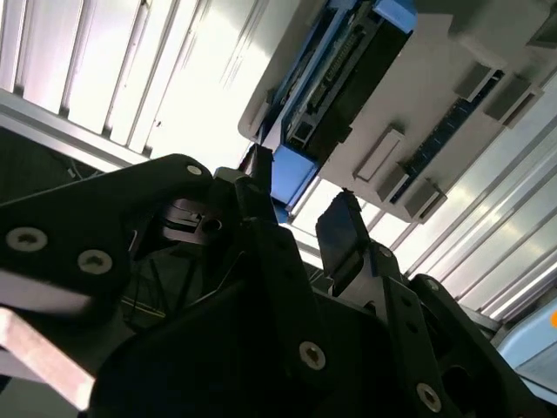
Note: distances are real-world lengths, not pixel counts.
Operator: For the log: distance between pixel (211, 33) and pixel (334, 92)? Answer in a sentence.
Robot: Taking depth into account, pixel (211, 33) and pixel (334, 92) are 17.5 centimetres apart.
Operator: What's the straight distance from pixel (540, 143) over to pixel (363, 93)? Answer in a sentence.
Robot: The real-world distance between pixel (540, 143) and pixel (363, 93) is approximately 27.1 centimetres.
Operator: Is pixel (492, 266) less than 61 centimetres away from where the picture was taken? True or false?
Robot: true
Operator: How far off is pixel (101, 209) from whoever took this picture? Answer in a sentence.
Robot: In camera coordinates, pixel (101, 209) has a depth of 7.5 centimetres.
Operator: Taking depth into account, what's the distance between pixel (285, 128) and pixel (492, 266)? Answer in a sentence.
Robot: distance from pixel (285, 128) to pixel (492, 266) is roughly 35.0 centimetres
